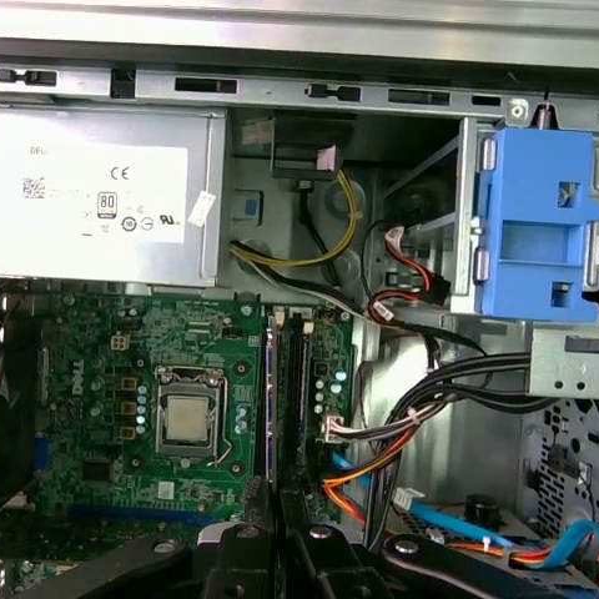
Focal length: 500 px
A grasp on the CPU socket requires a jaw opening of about 4.8 cm.
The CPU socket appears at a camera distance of 36.2 cm.
